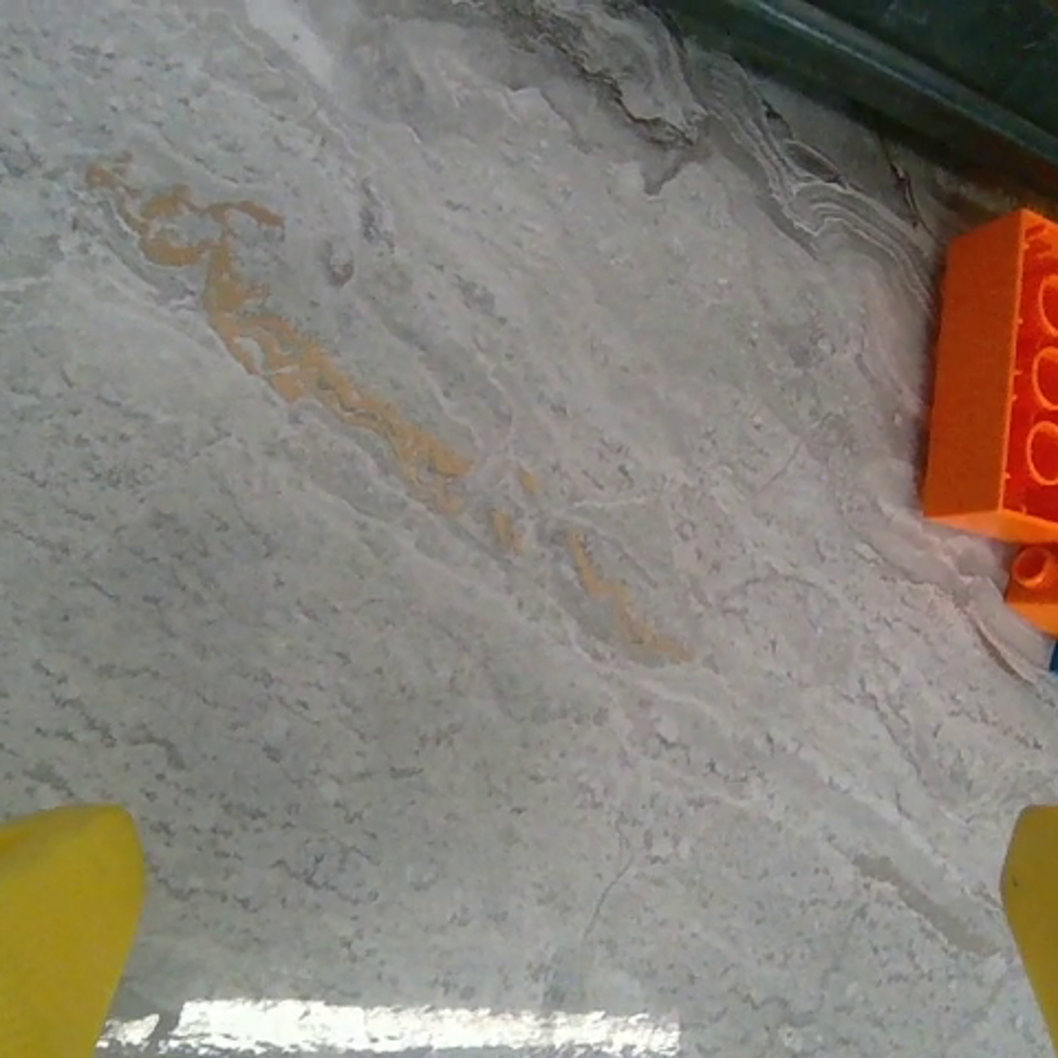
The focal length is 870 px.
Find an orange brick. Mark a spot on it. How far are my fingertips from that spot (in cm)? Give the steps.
Where the fingertips would meet: at (571, 855), depth: about 9.3 cm
Orange brick: at (1026, 347), depth: about 18.2 cm
Ahead = object depth - fingertip depth = 18.2 - 9.3 = 8.9 cm
Right of the fingertips: about 9.8 cm
Down from the fingertips: about -7.4 cm
Straight-line distance = sqrt(ahead^2 + right^2 + down^2) = sqrt(8.9^2 + 9.8^2 + (-7.4)^2) = 15.2 cm
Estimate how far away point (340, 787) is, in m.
0.135
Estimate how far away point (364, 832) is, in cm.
13.6
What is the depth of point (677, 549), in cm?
16.3
